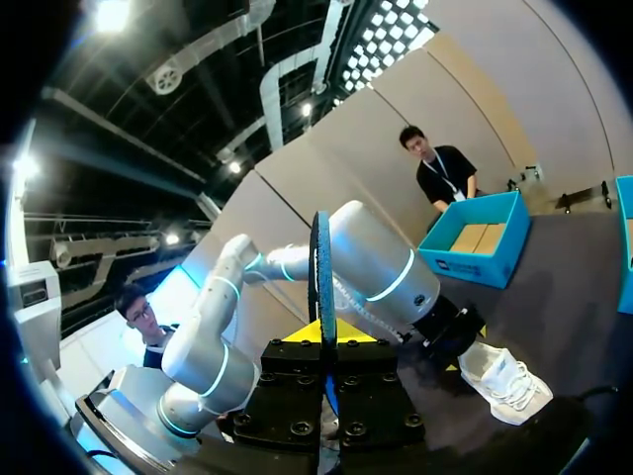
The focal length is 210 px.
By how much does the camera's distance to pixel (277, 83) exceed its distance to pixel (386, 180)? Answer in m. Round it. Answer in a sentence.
Pixel (277, 83) is farther by 2.1 meters.
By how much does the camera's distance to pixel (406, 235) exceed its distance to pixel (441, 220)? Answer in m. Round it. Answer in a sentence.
Pixel (406, 235) is farther by 1.2 meters.
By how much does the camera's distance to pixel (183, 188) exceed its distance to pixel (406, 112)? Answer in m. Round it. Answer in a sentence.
Pixel (183, 188) is farther by 3.0 meters.
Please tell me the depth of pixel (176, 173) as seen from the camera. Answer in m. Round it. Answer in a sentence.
I'd estimate 4.2 meters.
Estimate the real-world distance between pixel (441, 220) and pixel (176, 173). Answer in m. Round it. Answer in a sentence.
That's roughly 5.9 meters.
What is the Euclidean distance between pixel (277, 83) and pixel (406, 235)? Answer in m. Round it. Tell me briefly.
Roughly 4.9 meters.
